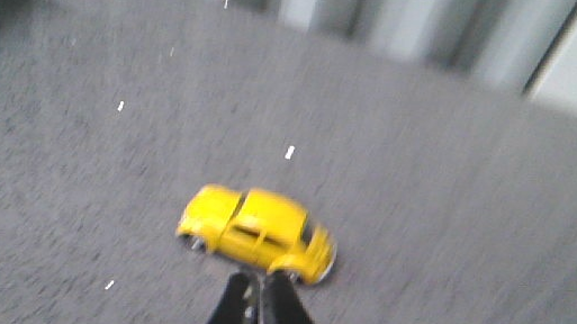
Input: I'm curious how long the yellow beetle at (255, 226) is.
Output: Probably 10.9 centimeters.
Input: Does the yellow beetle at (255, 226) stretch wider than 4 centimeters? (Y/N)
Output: Y
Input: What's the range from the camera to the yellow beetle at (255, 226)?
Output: 36.2 centimeters from the camera.
